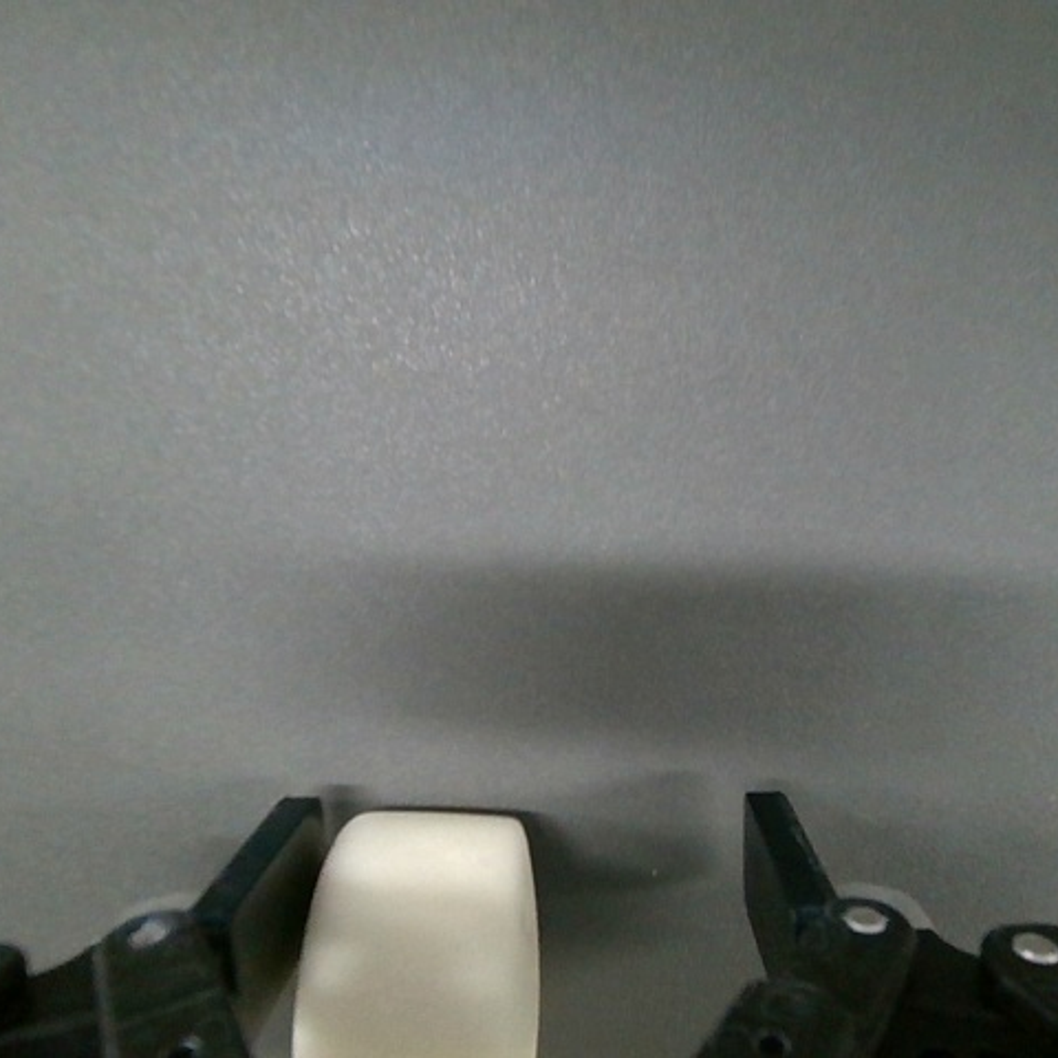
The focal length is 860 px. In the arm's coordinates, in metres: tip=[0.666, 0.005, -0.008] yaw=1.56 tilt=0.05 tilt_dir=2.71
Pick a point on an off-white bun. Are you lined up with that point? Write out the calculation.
Off-white bun: at (426, 926)
Spot straight below the gripper: (537, 861)
Error right in the image: about -0.016 m
Error up in the image: about 0.005 m (measured parallel to the ground, though from here the point appears below the landing spot)
Image right, in the arm's axes = (cos(yaw), sin(yaw)) = (cos(1.56), sin(1.56)) = (0.011, 1.000)
Image up, in the arm's axes = (-sin(yaw), cos(yaw)) = (-1.000, 0.011)
Move = error right * image right + error up * image up = -0.016 * (0.011, 1.000) + 0.005 * (-1.000, 0.011) = (-0.005, -0.016) m
Goal = tip + move = (0.666, 0.005) + (-0.005, -0.016) = (0.661, -0.011) m
Length of the move = sqrt((-0.005)^2 + (-0.016)^2) = 0.017 m
Lined up (within 0.02 m)? 0.017 < 0.02, so yes
